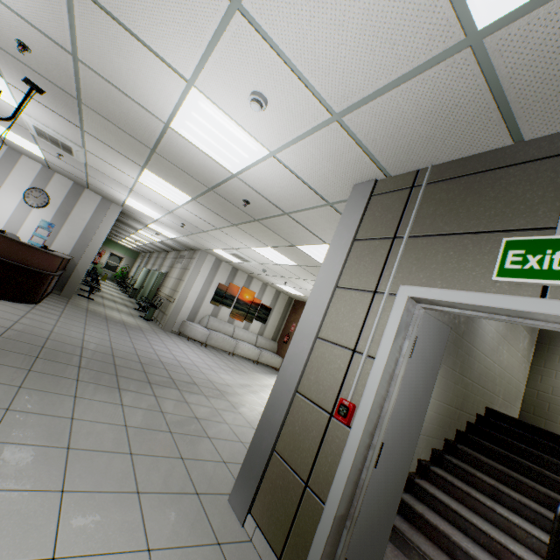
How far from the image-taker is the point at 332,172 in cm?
300

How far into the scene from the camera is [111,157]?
522cm

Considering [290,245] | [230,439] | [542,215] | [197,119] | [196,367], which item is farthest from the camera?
[196,367]

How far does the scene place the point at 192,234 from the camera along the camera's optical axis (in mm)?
8797

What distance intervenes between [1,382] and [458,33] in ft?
15.0

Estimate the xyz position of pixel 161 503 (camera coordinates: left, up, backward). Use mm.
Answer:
(896, -1690, -2117)

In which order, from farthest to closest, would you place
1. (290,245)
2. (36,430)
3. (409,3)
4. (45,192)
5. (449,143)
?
(45,192), (290,245), (36,430), (449,143), (409,3)

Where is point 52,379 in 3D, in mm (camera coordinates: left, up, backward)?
(2670, -1163, -3279)

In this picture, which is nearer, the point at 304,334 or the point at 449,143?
the point at 449,143

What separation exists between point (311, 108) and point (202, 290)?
9439 millimetres

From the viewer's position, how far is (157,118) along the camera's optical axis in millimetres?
3391

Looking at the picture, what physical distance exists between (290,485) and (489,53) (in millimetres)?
2993

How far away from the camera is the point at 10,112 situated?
16.8 ft

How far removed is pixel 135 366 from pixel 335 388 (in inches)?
165

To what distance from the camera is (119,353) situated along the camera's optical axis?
529 centimetres

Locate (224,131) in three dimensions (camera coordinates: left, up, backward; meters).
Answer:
(0.61, 1.63, -3.08)

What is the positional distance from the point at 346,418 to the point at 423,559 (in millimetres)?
2036

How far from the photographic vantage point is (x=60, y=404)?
284 centimetres

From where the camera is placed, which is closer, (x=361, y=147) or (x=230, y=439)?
(x=361, y=147)

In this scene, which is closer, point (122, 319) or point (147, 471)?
point (147, 471)

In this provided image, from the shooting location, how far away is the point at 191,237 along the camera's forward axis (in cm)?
936

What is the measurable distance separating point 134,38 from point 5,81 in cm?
339

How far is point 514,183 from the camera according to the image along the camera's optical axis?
5.87 feet
